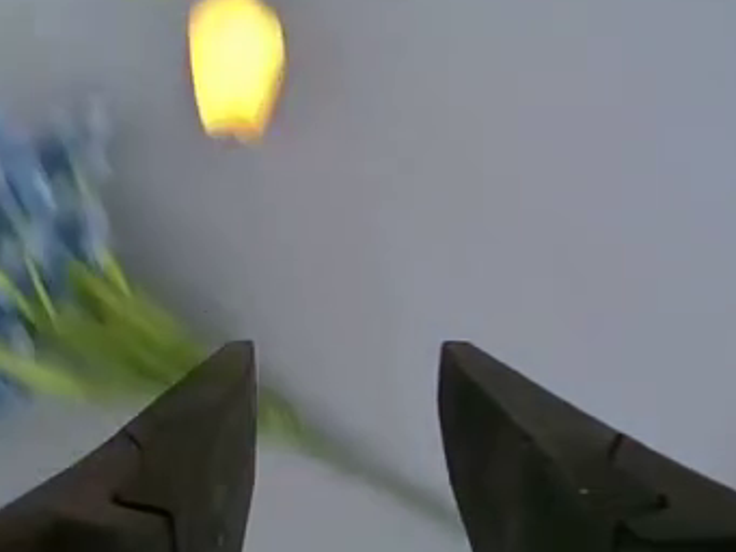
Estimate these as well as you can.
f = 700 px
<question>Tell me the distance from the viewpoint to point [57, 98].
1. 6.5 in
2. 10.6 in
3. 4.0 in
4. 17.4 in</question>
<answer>2.</answer>
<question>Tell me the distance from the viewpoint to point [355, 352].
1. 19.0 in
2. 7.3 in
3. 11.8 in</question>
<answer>3.</answer>
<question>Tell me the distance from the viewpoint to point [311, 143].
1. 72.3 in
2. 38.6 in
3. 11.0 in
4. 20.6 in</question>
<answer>3.</answer>
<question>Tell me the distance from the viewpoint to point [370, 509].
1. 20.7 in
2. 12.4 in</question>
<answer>2.</answer>
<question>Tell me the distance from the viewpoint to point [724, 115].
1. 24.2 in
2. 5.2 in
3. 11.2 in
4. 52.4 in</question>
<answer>3.</answer>
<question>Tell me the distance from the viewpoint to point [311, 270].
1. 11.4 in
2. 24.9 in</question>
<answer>1.</answer>
